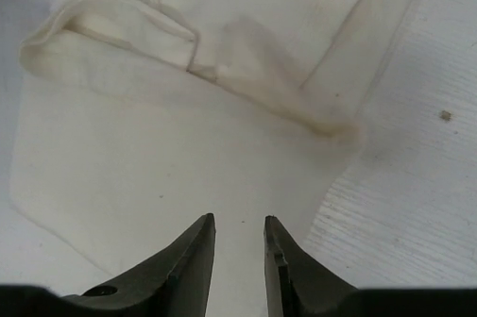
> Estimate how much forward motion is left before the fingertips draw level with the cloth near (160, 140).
11.7cm
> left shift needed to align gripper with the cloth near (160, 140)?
yes
